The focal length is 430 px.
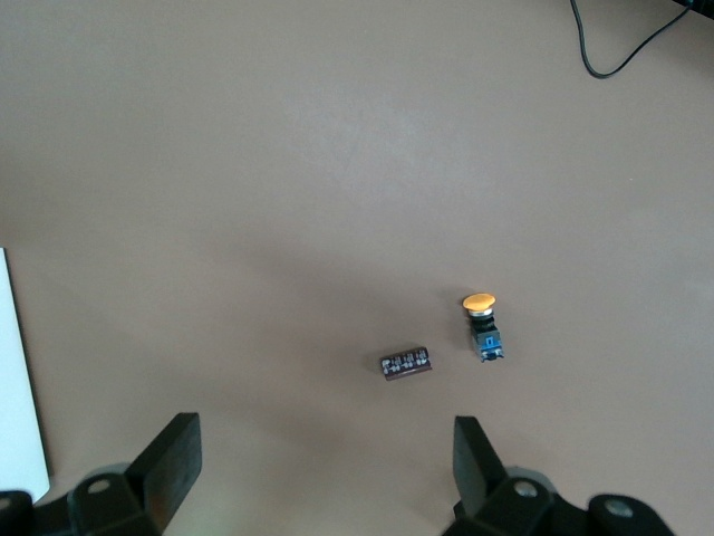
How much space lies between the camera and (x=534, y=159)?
53.2 cm

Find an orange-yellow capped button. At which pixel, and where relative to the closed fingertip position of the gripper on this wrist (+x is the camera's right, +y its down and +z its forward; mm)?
(482, 325), offset (163, 10, 372)

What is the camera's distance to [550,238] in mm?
546

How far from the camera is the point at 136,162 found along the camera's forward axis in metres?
0.548

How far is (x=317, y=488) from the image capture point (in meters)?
0.607

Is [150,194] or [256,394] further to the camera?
[256,394]

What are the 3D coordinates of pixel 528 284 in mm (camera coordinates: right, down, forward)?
(217, 19, 555)

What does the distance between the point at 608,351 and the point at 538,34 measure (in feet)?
1.342

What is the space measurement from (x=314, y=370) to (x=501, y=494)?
1.624ft

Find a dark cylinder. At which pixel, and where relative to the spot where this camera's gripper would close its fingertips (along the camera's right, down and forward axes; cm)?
(405,362), offset (6.9, 5.8, 38.7)

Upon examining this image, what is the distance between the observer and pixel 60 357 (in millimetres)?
592

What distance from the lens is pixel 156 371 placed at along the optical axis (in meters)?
0.590

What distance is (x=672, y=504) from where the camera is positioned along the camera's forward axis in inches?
23.41

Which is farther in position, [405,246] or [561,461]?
[561,461]

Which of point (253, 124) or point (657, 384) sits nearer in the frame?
point (253, 124)

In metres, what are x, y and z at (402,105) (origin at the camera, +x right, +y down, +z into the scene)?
(0.052, -0.201, 0.527)

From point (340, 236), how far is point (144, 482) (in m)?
0.454

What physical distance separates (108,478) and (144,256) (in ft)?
1.664

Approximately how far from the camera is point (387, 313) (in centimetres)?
56.7
